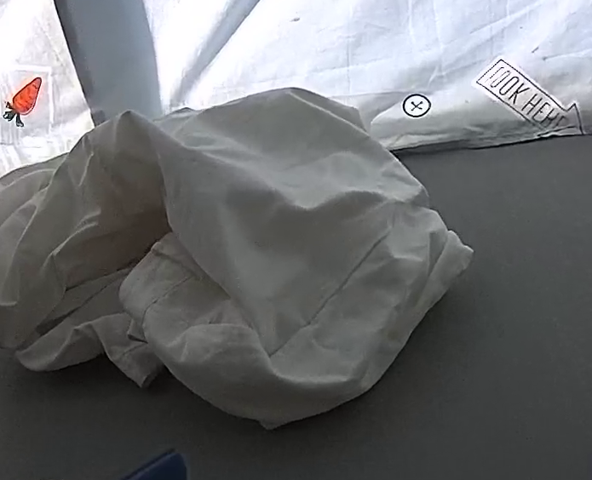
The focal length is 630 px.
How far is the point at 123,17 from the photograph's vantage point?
0.59m

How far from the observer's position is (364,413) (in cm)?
38.4

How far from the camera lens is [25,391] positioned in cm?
47.0

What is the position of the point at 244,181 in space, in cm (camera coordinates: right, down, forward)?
(-3.3, -3.8, 40.9)

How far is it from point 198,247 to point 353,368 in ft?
0.42

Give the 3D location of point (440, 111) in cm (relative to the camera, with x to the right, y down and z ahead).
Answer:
(15.1, -14.0, 65.6)

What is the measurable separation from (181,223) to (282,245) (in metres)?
0.07

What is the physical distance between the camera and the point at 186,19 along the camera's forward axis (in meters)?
0.59

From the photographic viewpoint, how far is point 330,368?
37.5 cm

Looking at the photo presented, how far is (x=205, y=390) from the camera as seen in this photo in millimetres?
385

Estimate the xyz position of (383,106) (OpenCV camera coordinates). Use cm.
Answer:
(9.0, -14.2, 65.8)

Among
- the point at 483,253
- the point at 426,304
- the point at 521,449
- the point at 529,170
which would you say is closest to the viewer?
the point at 521,449

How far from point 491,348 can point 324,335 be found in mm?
115

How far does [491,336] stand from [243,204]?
0.19 metres

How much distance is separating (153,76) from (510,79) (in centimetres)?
37.2

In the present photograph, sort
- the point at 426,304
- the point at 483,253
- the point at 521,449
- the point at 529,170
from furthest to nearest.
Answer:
the point at 529,170 > the point at 483,253 > the point at 426,304 > the point at 521,449

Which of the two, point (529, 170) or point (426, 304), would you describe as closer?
point (426, 304)

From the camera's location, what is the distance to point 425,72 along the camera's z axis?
634mm

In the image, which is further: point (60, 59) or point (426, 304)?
point (60, 59)

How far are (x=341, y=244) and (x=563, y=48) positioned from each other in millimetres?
380

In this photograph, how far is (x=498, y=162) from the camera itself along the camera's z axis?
0.61 m

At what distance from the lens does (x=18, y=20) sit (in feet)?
1.96

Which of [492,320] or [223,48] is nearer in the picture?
[492,320]
